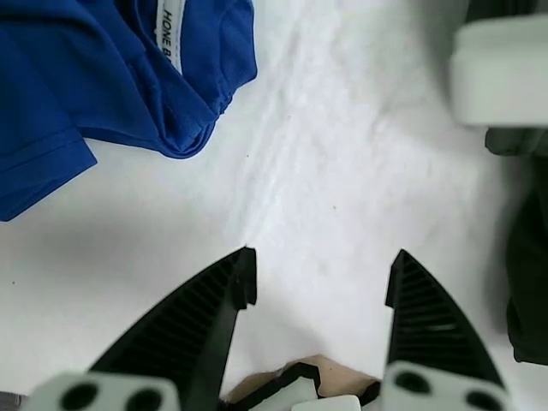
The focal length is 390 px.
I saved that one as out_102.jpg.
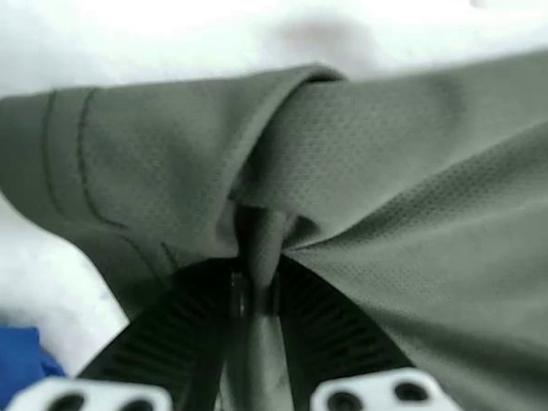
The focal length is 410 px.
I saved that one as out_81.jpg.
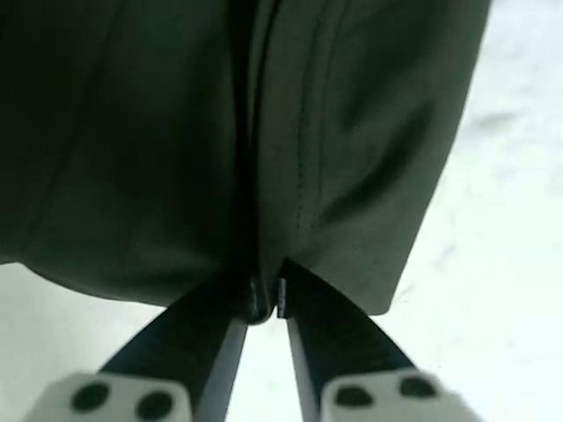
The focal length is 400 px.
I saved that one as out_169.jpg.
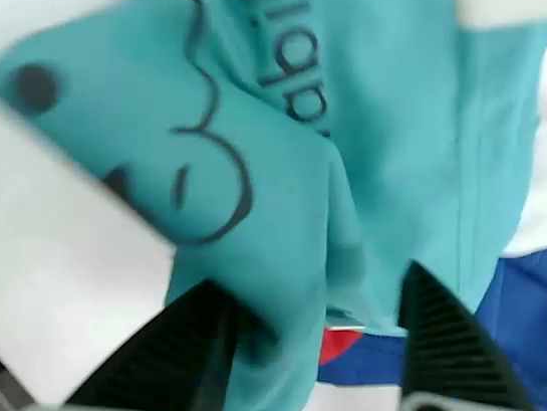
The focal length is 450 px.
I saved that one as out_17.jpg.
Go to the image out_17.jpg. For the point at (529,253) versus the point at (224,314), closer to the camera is the point at (224,314).
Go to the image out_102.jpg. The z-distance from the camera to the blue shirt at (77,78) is 6.1 inches.
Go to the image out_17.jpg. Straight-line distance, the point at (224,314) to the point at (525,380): 6.3 inches.
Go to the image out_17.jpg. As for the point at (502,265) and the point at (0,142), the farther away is the point at (0,142).
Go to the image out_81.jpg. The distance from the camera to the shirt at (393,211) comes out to 4.7 inches.
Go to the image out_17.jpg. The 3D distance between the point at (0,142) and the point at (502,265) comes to 10.4 inches.
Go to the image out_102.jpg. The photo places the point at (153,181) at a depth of 7.9 inches.
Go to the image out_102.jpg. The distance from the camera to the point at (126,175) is 7.9 inches.
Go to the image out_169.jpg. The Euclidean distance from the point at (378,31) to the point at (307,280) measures 3.0 inches.
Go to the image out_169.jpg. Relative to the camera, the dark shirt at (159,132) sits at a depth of 5.0 inches.
